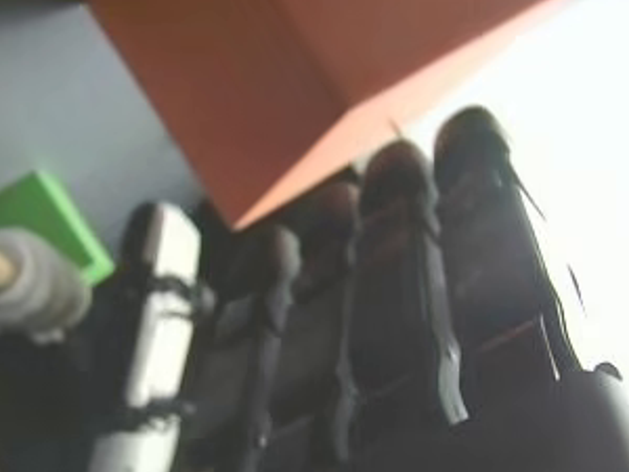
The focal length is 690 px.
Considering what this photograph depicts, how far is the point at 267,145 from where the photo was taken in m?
0.234

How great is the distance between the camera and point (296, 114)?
0.212 meters

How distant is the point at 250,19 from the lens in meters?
0.211

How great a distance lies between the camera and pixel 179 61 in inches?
10.07

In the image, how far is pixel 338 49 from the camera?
200 mm

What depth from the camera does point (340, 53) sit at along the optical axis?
20.0 centimetres

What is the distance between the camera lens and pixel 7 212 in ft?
1.338

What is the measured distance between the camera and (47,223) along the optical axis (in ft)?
1.348
